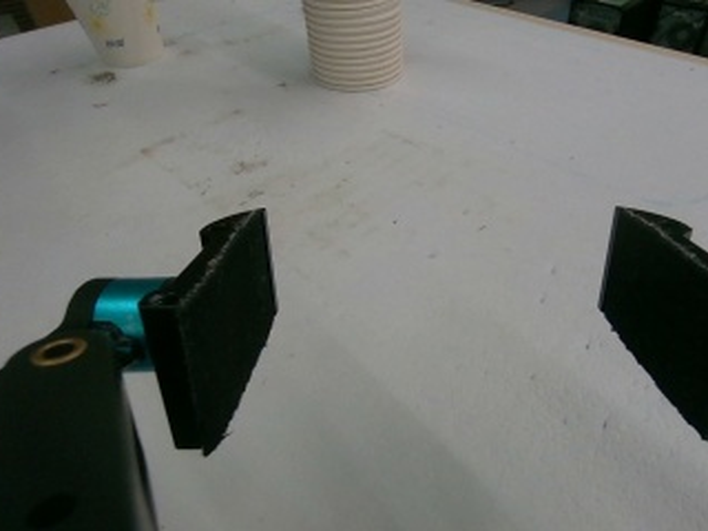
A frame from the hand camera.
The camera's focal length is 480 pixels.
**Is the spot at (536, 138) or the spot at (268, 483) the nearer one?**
spot at (268, 483)

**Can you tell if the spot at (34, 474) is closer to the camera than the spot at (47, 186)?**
Yes

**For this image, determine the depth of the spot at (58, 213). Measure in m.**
0.281

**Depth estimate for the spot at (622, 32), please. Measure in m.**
1.364

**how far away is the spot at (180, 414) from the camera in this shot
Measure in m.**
0.077

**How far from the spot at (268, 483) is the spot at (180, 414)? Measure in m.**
0.095

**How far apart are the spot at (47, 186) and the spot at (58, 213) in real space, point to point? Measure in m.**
0.033

